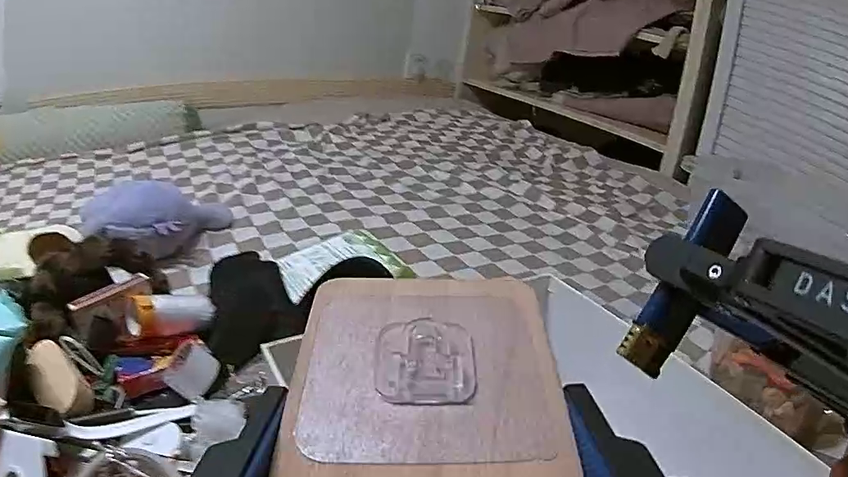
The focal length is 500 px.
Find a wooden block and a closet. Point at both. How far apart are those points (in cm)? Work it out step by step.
Wooden block: pixel (365, 464), depth ≈ 9.4 cm
Closet: pixel (528, 87), depth ≈ 145.5 cm
Difference across the image ≈ 68.1 cm
Depth difference = 145.5 − 9.4 = 136.1 cm
Total distance = √(difference across the image² + depth difference²) = √(68.1² + 136.1²) = 152.2 cm
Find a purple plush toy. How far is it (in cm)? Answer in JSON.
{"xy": [155, 216], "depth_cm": 55.8}
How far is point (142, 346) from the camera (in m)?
0.406
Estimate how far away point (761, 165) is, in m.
0.617
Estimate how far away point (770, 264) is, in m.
0.104
